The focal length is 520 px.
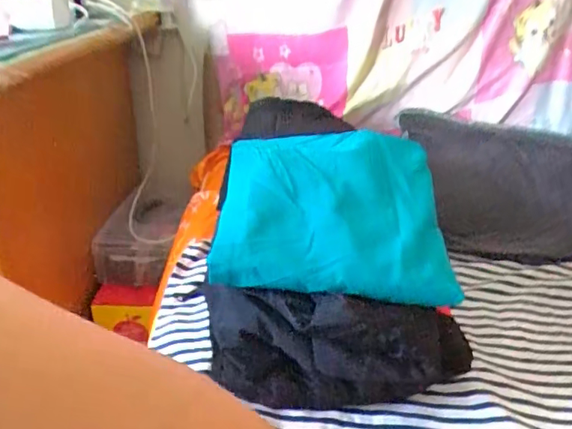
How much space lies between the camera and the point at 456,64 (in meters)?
1.144

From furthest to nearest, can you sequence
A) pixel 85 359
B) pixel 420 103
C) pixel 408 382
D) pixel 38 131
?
pixel 420 103
pixel 38 131
pixel 408 382
pixel 85 359

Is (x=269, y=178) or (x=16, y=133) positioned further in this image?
(x=16, y=133)

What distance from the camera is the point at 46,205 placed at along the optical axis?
1005 mm

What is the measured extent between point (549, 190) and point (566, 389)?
419mm

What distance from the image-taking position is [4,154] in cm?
93.4

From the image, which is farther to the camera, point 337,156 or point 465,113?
point 465,113

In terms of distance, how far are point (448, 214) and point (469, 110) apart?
371 millimetres

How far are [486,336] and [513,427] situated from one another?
0.516 ft

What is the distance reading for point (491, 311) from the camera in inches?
29.48

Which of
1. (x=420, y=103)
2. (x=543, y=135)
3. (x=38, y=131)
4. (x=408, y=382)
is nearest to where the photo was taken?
(x=408, y=382)

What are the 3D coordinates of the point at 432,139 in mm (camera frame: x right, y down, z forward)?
(308, -159, 1099)

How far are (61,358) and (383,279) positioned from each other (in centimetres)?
40.4

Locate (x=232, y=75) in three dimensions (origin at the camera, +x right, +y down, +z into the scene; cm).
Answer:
(-12.8, -33.0, 124.0)

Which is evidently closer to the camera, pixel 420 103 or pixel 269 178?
pixel 269 178

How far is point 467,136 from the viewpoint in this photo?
113.7 centimetres

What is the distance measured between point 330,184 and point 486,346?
0.955ft

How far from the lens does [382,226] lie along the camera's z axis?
60.3 cm

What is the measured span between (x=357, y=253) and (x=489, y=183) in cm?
48.7

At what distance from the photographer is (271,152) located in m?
0.666

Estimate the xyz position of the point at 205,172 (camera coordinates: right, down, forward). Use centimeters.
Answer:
(-17.8, -9.3, 116.3)

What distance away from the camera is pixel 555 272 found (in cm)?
82.9

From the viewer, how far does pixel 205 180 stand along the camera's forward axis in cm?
117.9
